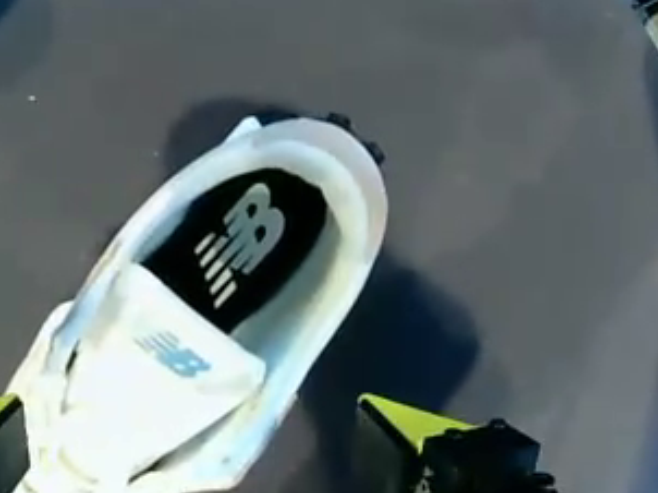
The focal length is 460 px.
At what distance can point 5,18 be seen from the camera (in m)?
0.213

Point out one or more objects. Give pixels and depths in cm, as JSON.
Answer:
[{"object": "shoe", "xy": [197, 352], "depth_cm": 15.4}]

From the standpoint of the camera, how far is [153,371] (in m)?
0.153

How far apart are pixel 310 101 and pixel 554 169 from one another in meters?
0.169

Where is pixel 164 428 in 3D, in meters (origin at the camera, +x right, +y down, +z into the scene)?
(-0.060, 0.072, 0.162)

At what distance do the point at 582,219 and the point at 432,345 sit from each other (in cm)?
13.9

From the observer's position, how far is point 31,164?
0.739 feet

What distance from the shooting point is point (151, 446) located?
163 millimetres

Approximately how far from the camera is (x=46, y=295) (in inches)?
9.15

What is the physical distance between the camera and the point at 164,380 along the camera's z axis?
155mm

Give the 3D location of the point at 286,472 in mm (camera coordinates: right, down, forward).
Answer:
(-19, 141, 265)

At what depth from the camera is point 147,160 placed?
23.8cm

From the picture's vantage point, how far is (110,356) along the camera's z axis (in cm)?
14.8

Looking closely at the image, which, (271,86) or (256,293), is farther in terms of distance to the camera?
(271,86)

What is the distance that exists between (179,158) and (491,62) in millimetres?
204

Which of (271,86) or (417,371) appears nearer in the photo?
(271,86)

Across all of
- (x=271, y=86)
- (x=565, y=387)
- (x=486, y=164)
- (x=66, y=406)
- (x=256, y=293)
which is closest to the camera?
(x=66, y=406)

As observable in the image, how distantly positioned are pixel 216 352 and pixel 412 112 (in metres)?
0.180
